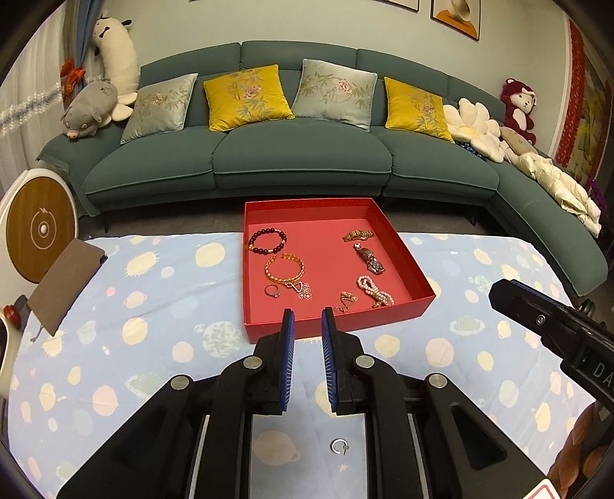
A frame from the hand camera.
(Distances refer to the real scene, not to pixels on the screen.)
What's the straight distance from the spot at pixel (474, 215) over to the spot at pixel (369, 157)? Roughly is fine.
about 34 inches

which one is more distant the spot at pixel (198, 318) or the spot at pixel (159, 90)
the spot at pixel (159, 90)

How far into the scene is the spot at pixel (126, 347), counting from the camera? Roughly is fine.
about 9 inches

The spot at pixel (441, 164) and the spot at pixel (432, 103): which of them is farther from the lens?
the spot at pixel (432, 103)

